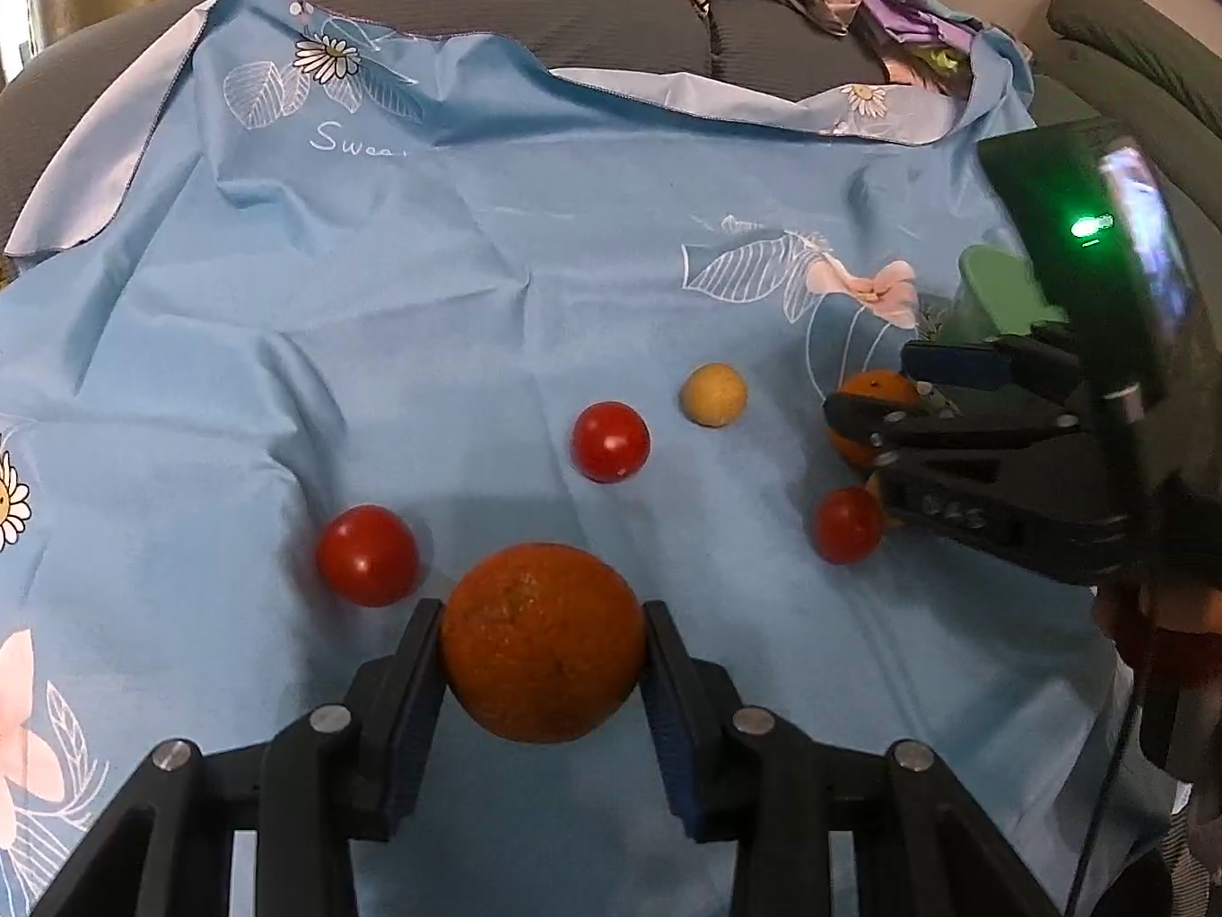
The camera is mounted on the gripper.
Please report the distance between the lens and the blue floral cloth. Measure in inches. Format: JSON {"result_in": 9.3}
Please report the distance between the lens and the yellow fruit located at column 714, row 394. Measure in inches. Format: JSON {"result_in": 8.5}
Please report the distance between the lens and the dark orange located at column 545, row 629. Measure in inches. Format: JSON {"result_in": 3.7}
How much jaw opening does the dark orange located at column 545, row 629 require, in inches? Format: JSON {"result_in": 1.5}
